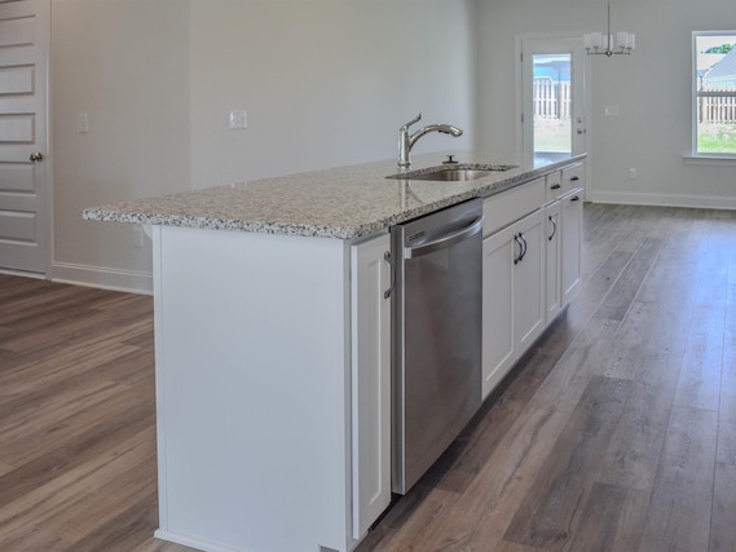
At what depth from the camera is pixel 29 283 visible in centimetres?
551

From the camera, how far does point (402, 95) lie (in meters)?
7.56

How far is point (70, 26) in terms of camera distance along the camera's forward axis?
523 centimetres

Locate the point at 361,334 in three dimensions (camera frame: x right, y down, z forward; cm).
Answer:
(-2, 14, 192)

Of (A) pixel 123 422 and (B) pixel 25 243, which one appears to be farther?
(B) pixel 25 243

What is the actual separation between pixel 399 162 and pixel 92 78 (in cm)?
250

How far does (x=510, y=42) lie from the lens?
32.2 ft

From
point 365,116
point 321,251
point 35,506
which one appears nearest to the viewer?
point 321,251

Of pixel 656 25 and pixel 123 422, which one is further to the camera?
pixel 656 25

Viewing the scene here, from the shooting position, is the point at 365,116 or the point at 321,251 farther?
the point at 365,116

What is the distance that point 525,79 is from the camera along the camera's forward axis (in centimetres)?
985

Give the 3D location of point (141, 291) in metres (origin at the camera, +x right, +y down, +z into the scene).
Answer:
(-1.43, 0.10, 5.14)

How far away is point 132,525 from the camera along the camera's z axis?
2216mm

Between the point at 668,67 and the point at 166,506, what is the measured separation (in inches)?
335

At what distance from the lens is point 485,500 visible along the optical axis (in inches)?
91.7

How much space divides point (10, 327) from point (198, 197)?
2.45 metres

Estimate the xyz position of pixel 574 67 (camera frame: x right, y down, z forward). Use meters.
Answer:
(2.44, -2.45, 9.56)

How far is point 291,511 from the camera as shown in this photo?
2.02m

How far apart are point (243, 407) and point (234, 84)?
3.45m

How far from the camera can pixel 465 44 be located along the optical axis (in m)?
9.36

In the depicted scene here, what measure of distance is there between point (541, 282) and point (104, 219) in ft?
7.07

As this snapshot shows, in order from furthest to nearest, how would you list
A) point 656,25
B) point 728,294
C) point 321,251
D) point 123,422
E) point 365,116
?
point 656,25 → point 365,116 → point 728,294 → point 123,422 → point 321,251

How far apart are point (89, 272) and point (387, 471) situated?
12.5ft
